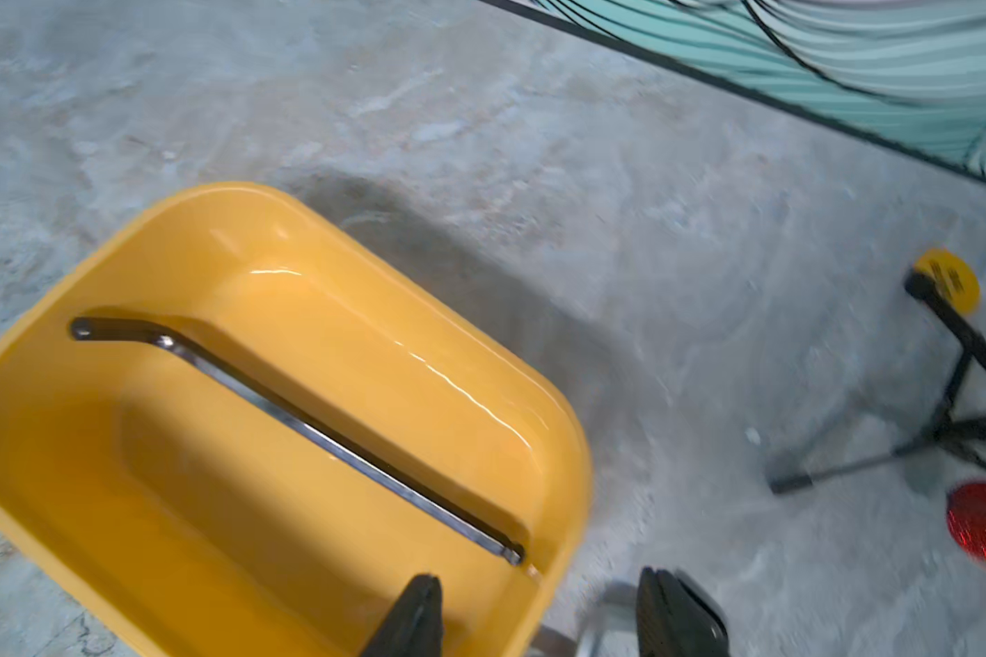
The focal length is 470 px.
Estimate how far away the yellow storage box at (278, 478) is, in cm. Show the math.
Physical size ≈ 25.7 cm
Edges: (35, 304), (522, 652)
Size in pixels = sqrt((522 - 35)^2 + (652 - 304)^2) = 599 px
Depth = focal length * physical size / size in pixels = 470 * 25.7 / 599 = 20.2 cm
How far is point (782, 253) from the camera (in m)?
0.340
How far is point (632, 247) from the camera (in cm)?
32.4
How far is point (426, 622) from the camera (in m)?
0.082
